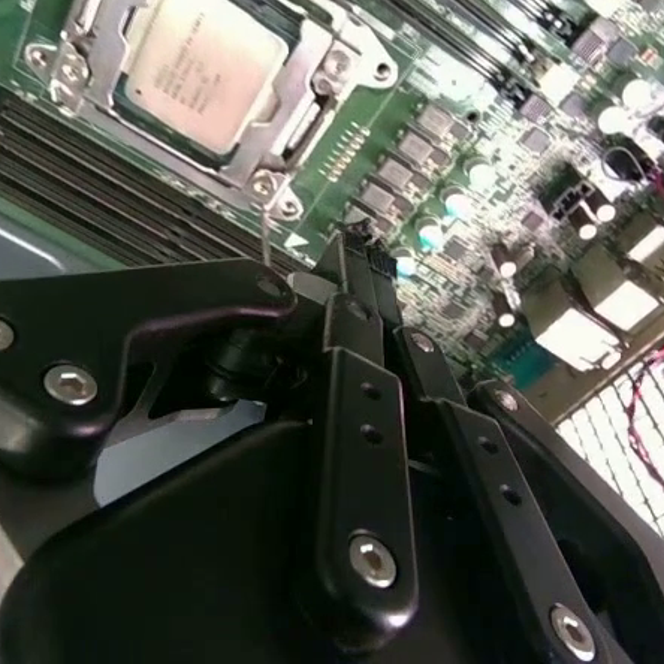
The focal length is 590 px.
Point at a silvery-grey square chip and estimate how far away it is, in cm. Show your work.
Pixel: (201, 59)
Edge pixels: (163, 123), (238, 8)
Apparent size = sqrt((238 - 163)^2 + (123 - 8)^2) = 137 px
Actual size: about 4.2 cm
Depth = focal length * actual size / apparent size = 590 * 4.2 / 137 = 18.1 cm
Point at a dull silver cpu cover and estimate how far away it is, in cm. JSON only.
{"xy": [313, 68], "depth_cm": 17.8}
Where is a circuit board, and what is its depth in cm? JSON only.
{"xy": [462, 126], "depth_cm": 19.0}
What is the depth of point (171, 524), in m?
0.066
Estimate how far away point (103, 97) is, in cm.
18.8
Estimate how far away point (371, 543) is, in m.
0.066
